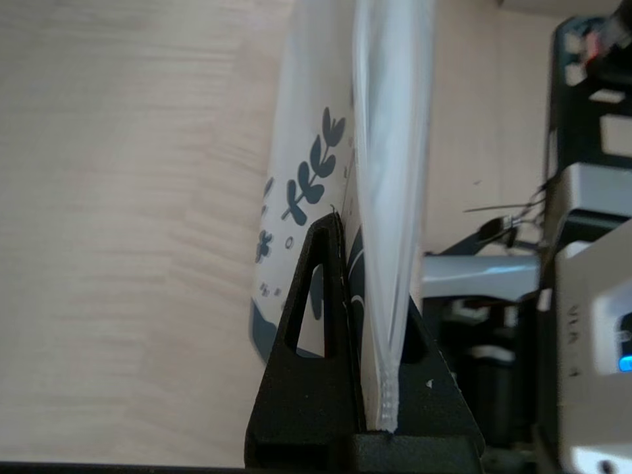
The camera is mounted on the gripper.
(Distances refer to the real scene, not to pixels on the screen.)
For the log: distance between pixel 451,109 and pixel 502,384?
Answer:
Approximately 32.0 inches
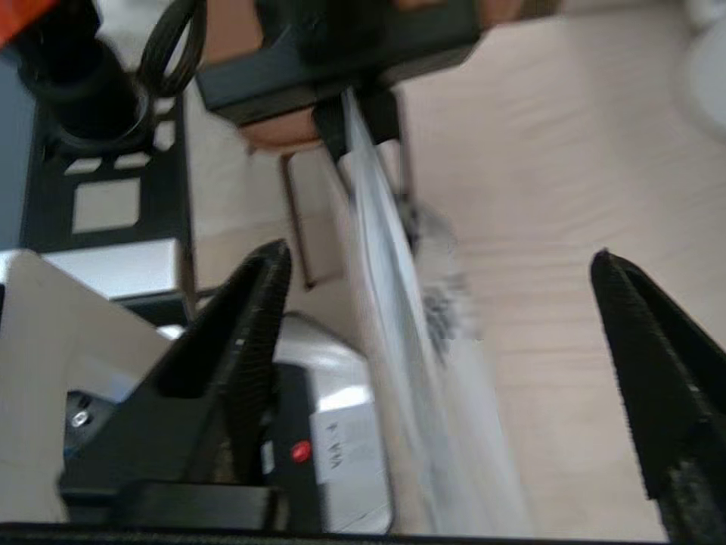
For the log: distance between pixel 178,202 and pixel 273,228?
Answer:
Approximately 28.5 inches
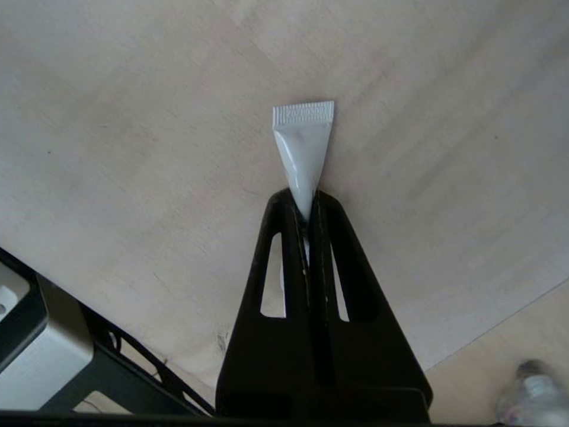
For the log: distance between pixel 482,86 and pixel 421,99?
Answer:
Approximately 0.6 inches
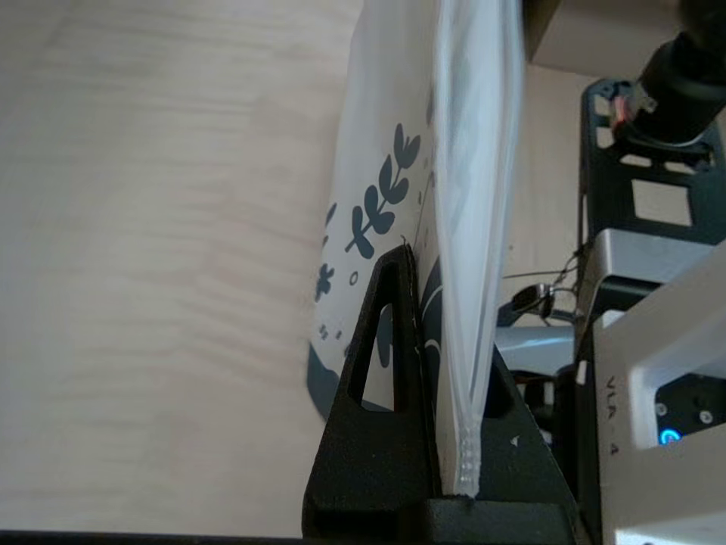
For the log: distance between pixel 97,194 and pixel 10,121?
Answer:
Approximately 2.8 inches
